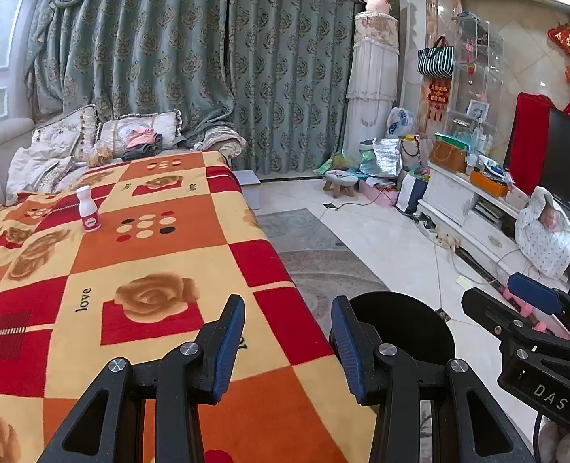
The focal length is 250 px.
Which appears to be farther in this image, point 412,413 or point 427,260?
point 427,260

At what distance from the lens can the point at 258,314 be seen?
32.6 cm

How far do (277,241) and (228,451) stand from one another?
1.204 metres

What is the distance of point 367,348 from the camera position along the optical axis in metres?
0.079

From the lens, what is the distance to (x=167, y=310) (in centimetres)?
31.5

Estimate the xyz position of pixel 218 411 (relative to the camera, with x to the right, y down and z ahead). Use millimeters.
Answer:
(-70, 186, 202)

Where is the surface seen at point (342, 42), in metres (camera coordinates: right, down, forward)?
(0.547, -1.842, 1.859)

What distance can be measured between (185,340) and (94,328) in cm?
15.1

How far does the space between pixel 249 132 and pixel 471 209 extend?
1.840 m

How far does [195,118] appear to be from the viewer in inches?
66.86

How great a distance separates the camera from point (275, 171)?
235.6 centimetres

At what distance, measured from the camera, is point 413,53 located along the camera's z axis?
1.682 metres

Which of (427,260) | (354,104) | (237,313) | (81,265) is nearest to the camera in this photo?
(237,313)

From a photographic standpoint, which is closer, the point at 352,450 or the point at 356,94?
the point at 352,450

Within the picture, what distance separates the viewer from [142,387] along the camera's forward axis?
0.201 feet

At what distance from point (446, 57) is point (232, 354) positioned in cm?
221.1

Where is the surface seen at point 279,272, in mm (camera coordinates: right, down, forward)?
(-8, 67, 407)

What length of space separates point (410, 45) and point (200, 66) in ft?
6.333

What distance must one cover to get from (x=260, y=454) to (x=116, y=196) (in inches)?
29.93

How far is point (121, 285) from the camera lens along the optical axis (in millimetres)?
343

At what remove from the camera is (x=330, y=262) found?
122.8 centimetres

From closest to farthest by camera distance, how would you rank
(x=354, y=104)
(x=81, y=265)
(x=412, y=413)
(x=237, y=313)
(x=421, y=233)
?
(x=412, y=413), (x=237, y=313), (x=81, y=265), (x=421, y=233), (x=354, y=104)

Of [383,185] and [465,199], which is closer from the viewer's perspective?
[465,199]
